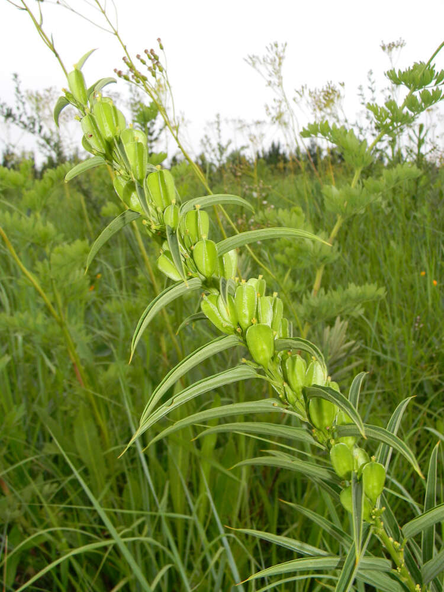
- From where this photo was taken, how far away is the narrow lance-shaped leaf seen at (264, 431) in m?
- 0.328 meters.
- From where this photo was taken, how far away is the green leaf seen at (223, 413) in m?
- 0.312 meters.
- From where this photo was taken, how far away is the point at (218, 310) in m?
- 0.318 meters.
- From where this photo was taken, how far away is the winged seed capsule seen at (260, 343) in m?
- 0.308 meters.
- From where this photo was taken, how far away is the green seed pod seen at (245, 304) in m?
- 0.311 meters.
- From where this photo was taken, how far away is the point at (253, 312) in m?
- 0.314 meters.
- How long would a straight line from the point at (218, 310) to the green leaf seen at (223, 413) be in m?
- 0.041 meters.
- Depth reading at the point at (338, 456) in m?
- 0.318 meters.
